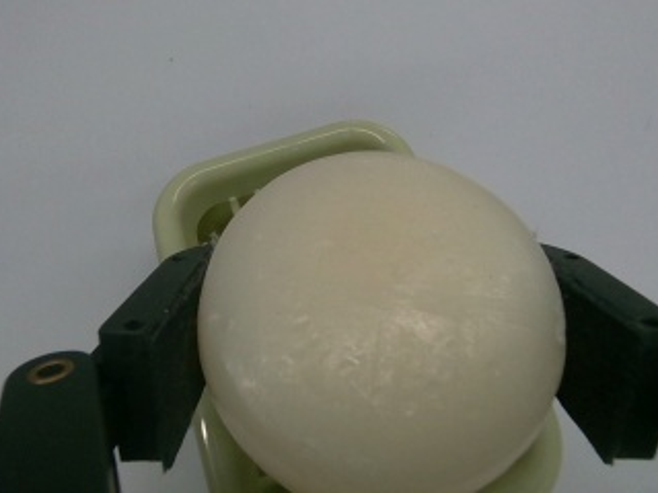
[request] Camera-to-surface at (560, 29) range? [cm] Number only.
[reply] 21.4
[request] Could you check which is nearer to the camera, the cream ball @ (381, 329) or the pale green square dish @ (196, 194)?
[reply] cream ball
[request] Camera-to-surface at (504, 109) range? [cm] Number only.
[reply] 19.3
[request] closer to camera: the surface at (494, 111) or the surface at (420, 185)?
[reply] surface at (420, 185)
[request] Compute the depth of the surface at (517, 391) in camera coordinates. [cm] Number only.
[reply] 6.7
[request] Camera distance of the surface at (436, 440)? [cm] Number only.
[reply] 6.2
